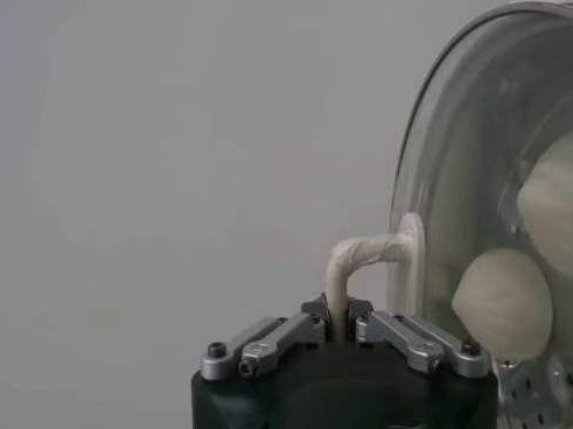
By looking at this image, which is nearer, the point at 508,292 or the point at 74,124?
the point at 508,292

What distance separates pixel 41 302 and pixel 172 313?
0.524 ft

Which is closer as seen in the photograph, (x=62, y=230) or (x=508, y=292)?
(x=508, y=292)

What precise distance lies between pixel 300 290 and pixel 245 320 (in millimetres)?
80

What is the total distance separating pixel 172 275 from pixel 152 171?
5.17 inches

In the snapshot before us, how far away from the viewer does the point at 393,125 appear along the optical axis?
48.2 cm

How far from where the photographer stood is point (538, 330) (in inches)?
9.63

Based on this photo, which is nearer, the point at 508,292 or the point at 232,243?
the point at 508,292

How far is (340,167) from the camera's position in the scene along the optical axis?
48.5 cm

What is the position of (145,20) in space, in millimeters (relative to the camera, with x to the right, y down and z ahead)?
(-169, -233, 472)

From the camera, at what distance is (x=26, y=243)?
19.22 inches

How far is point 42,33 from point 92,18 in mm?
61

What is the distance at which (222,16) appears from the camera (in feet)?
1.54

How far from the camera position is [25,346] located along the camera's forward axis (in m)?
0.50

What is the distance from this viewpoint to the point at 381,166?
48.6 cm

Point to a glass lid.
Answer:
(468, 175)

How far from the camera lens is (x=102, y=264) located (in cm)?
49.1

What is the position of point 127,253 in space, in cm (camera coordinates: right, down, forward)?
(-19.6, 4.9, 49.0)
